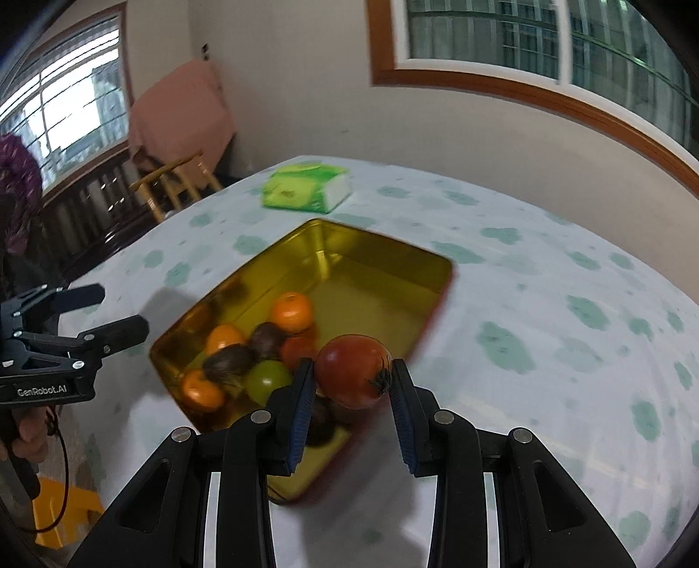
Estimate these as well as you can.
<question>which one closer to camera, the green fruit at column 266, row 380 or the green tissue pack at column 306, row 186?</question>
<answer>The green fruit sits closer.</answer>
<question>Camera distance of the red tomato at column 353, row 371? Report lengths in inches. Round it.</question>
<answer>4 in or so.</answer>
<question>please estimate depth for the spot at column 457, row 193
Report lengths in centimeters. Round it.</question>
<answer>Looks like 45 cm.</answer>
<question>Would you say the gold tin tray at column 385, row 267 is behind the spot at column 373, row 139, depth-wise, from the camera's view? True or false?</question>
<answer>false</answer>
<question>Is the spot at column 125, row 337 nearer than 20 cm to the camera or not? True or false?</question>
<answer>true</answer>
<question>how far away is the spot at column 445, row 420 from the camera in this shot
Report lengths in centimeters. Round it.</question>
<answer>Depth: 7 cm.</answer>
